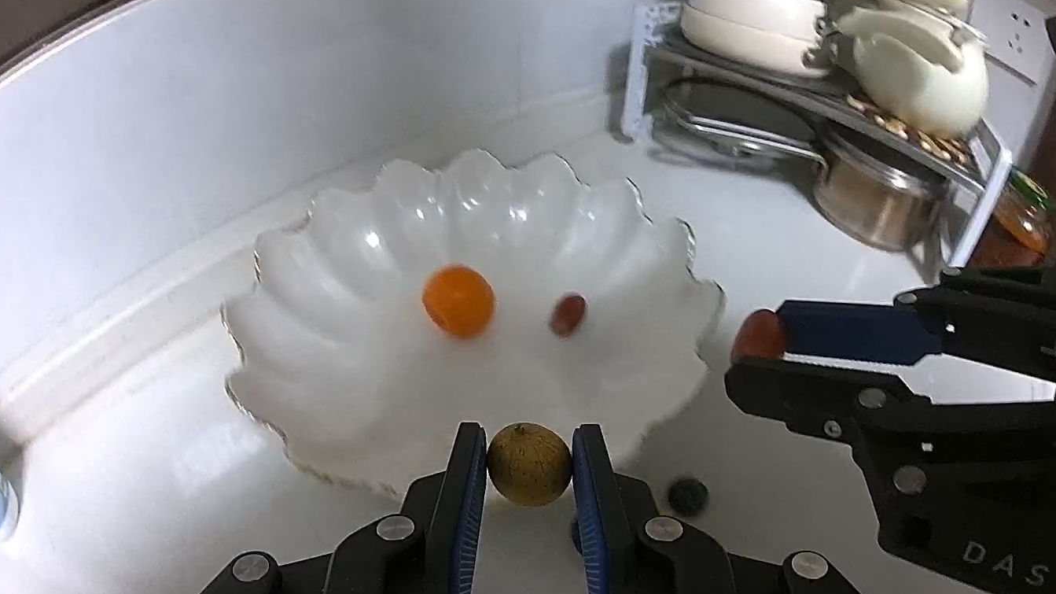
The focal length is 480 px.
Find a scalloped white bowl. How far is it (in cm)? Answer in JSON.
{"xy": [366, 392], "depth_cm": 27.8}
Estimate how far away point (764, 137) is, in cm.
42.8
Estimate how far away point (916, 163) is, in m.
0.342
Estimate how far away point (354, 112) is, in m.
0.353
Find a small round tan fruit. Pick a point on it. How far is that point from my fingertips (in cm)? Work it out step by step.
Where the fingertips would meet: pixel (527, 441), depth ≈ 13.1 cm
Small round tan fruit: pixel (527, 456), depth ≈ 11.7 cm
Ahead = object depth - fingertip depth = 11.7 - 13.1 = -1.4 cm
Right of the fingertips ≈ 0.0 cm
Down from the fingertips ≈ 0.0 cm
Distance = √(ahead² + right² + down²) = √((-1.4)² + 0.0² + 0.0²) = 1.4 cm
